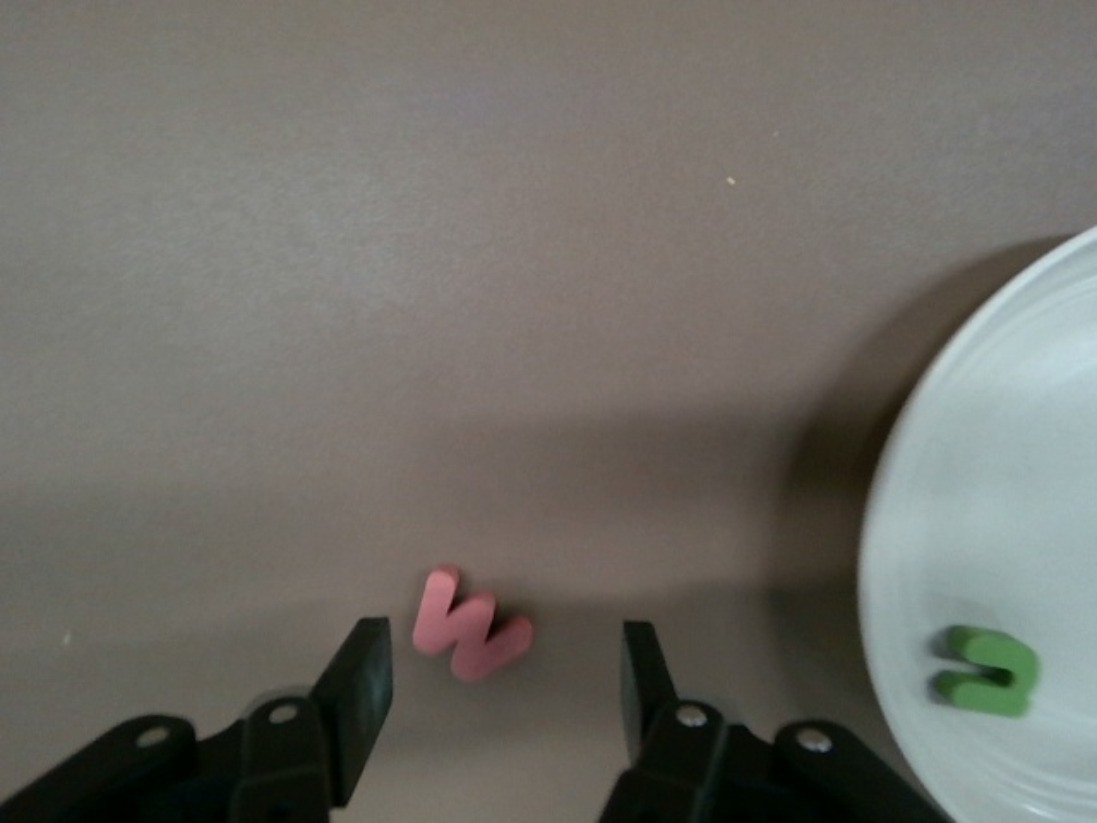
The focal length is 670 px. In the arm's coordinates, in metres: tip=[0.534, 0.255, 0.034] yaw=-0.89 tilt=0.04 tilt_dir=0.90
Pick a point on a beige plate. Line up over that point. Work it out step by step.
Beige plate: pixel (960, 516)
Spot straight below the gripper: (517, 601)
Gap right in the picture: about 0.129 m
Gap up in the picture: about 0.026 m
Picture right, in the arm's axes = (cos(yaw), sin(yaw)) = (cos(-0.89), sin(-0.89)) = (0.629, -0.777)
Picture up, in the arm's axes = (-sin(yaw), cos(yaw)) = (0.777, 0.629)
Move = gap right * picture right + gap up * picture up = 0.129 * (0.629, -0.777) + 0.026 * (0.777, 0.629) = (0.101, -0.084) m
Target = tip + move = (0.534, 0.255) + (0.101, -0.084) = (0.635, 0.171) m
Length of the move = sqrt(0.101^2 + (-0.084)^2) = 0.131 m
Lined up to begin with (within 0.02 m)? 0.131 >= 0.02, so no
